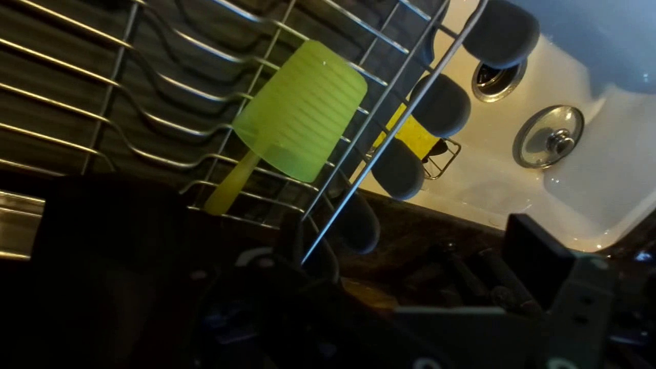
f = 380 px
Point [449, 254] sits 0.602 metres from the camera.
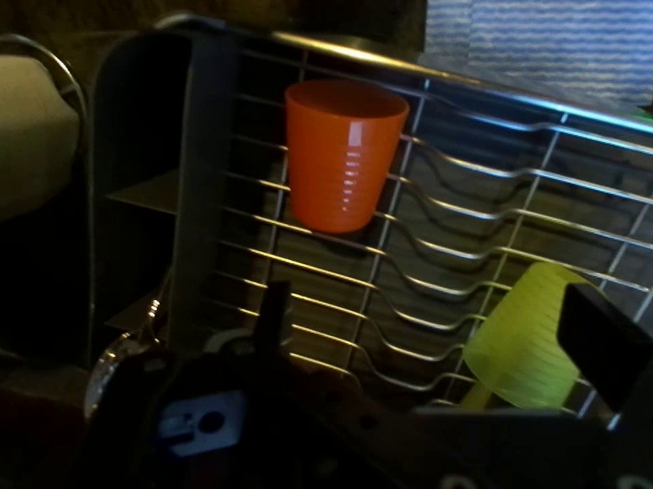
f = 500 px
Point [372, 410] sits 0.087 metres from the camera.
